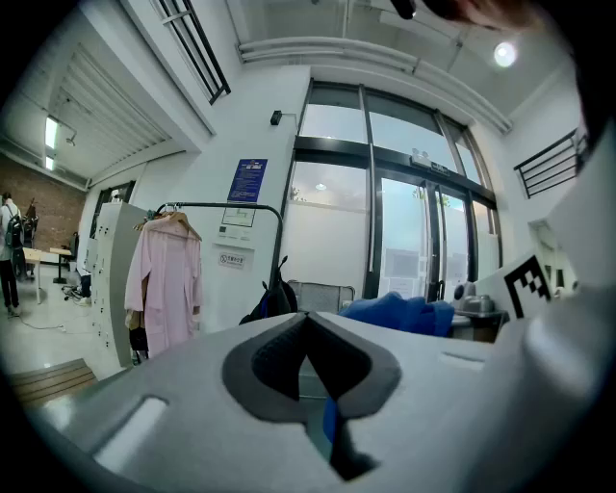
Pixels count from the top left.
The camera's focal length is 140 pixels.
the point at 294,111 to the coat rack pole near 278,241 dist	5.4 feet
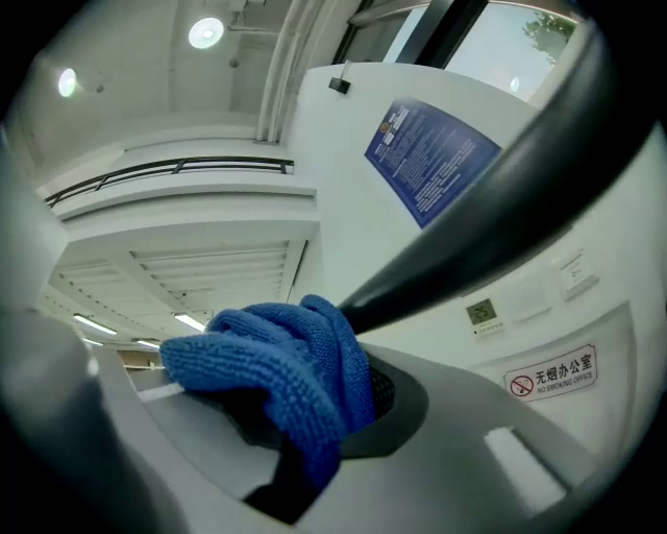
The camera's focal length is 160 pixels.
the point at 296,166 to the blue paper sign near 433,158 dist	6.0 feet
